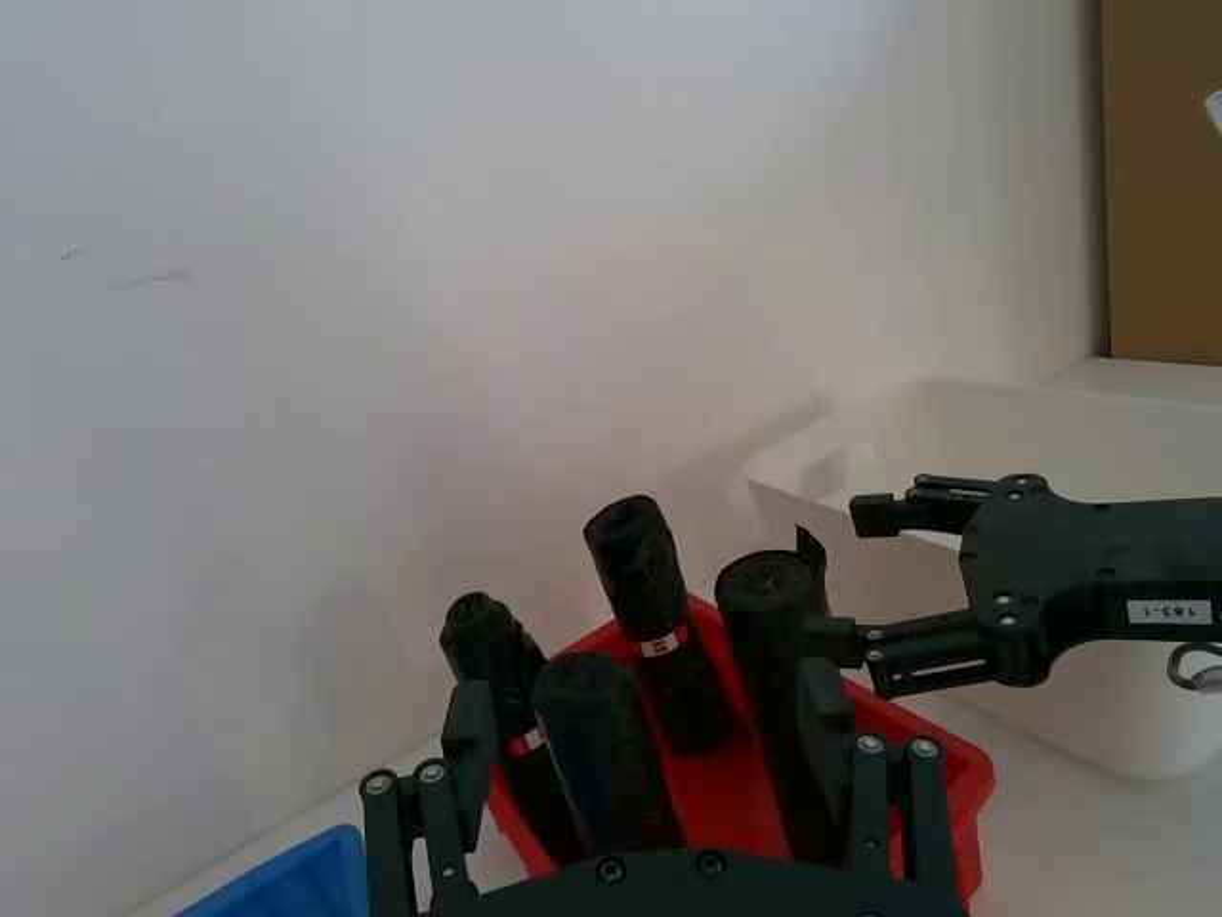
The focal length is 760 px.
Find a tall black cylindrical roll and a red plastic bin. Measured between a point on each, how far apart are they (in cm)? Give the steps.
Tall black cylindrical roll: at (631, 539), depth ≈ 38.8 cm
Red plastic bin: at (745, 826), depth ≈ 39.6 cm
Difference in the image plane ≈ 16.4 cm
Depth difference = 39.6 - 38.8 = 0.8 cm
Straight-line distance = sqrt(difference in the image plane^2 + depth difference^2) = sqrt(16.4^2 + 0.8^2) = 16.4 cm
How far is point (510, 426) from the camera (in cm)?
52.5
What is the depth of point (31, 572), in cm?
40.2
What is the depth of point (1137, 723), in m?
0.33
